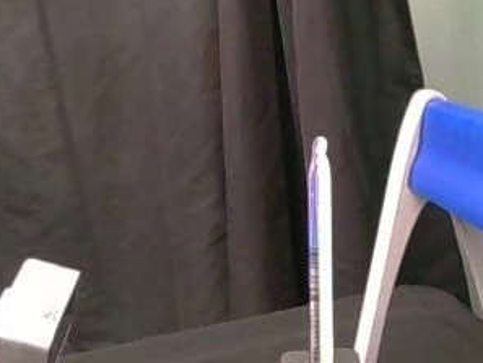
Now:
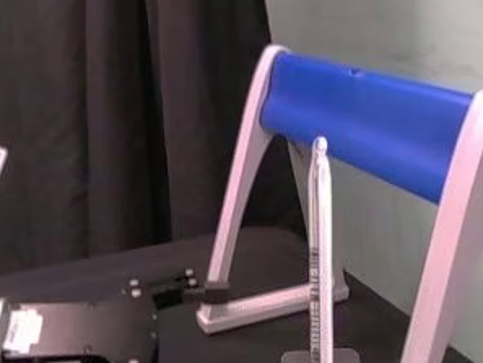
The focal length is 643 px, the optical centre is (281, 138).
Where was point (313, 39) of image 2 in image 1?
[468, 61]
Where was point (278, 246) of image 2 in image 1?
[436, 315]
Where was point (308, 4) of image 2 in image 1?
[460, 20]
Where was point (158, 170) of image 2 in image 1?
[299, 210]
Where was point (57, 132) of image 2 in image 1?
[196, 171]
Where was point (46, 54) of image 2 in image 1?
[182, 91]
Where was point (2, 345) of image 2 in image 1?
out of view
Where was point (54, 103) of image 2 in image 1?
[192, 141]
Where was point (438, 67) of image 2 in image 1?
out of view
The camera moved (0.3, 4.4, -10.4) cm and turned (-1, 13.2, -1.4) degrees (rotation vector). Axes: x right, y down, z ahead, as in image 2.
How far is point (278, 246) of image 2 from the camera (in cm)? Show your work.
In image 1: (436, 315)
Lens distortion: small
With the camera's turn undone = (436, 315) rotated by (1, -13.2, 1.4) degrees = (281, 300)
Shift in y = 300 - 246 = 54 px
Pixels from centre = 300 - 138 = 162 px
Depth = (focal length * move down - pixels from centre * move ahead) / shift = (643 * 4.4 - 162 * (-10.4)) / 54 = (2829.2 - (-1684.8)) / 54 = 4514 / 54 = 83.6 cm
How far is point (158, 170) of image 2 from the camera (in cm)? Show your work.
In image 1: (299, 210)
Lens distortion: small
With the camera's turn undone = (299, 210) rotated by (1, -13.2, 1.4) degrees = (147, 199)
Shift in y = 199 - 170 = 29 px
Pixels from centre = 199 - 138 = 61 px
Depth = (focal length * move down - pixels from centre * move ahead) / shift = (643 * 4.4 - 61 * (-10.4)) / 29 = (2829.2 - (-634.4)) / 29 = 3463.6 / 29 = 119.4 cm
